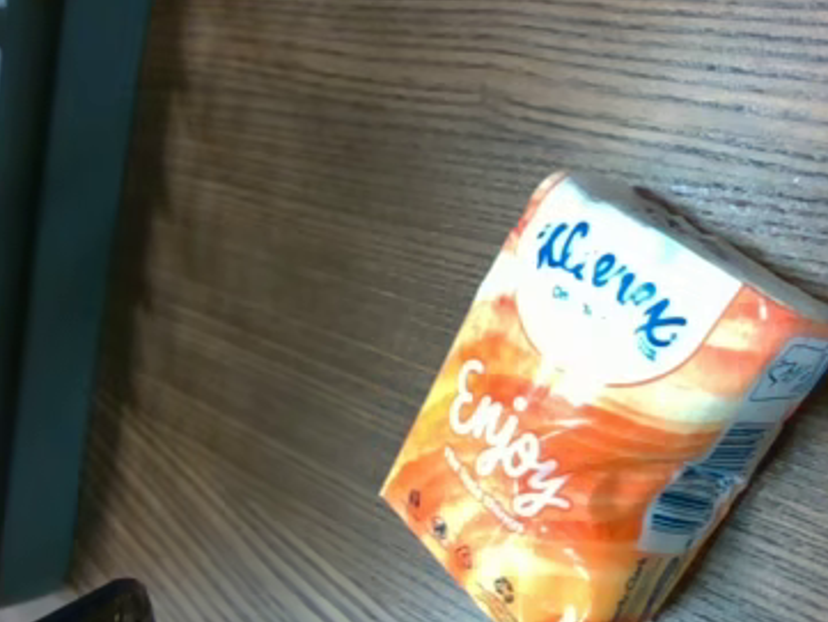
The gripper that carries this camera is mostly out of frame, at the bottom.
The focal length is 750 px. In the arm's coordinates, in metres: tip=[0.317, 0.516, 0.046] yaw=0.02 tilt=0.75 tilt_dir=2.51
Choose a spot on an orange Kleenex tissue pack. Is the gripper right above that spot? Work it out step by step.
Orange Kleenex tissue pack: at (638, 359)
Going straight down, the gripper lands at: (608, 570)
Error right in the image: about 0.007 m
Error up in the image: about 0.033 m
Image right, in the arm's axes = (cos(yaw), sin(yaw)) = (cos(0.02), sin(0.02)) = (1.000, 0.020)
Image up, in the arm's axes = (-sin(yaw), cos(yaw)) = (-0.020, 1.000)
Move = error right * image right + error up * image up = 0.007 * (1.000, 0.020) + 0.033 * (-0.020, 1.000) = (0.006, 0.033) m
Target = tip + move = (0.317, 0.516) + (0.006, 0.033) = (0.323, 0.549) m
Distance to move = sqrt(0.006^2 + 0.033^2) = 0.034 m
Lined up (within 0.02 m)? 0.034 >= 0.02, so no
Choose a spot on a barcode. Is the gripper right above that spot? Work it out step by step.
Barcode: at (735, 451)
Going straight down, the gripper lands at: (608, 570)
Error right in the image: about 0.015 m
Error up in the image: about 0.019 m
Image right, in the arm's axes = (cos(yaw), sin(yaw)) = (cos(0.02), sin(0.02)) = (1.000, 0.020)
Image up, in the arm's axes = (-sin(yaw), cos(yaw)) = (-0.020, 1.000)
Move = error right * image right + error up * image up = 0.015 * (1.000, 0.020) + 0.019 * (-0.020, 1.000) = (0.015, 0.019) m
Target = tip + move = (0.317, 0.516) + (0.015, 0.019) = (0.332, 0.535) m
Distance to move = sqrt(0.015^2 + 0.019^2) = 0.024 m
Lined up (within 0.02 m)? 0.024 >= 0.02, so no
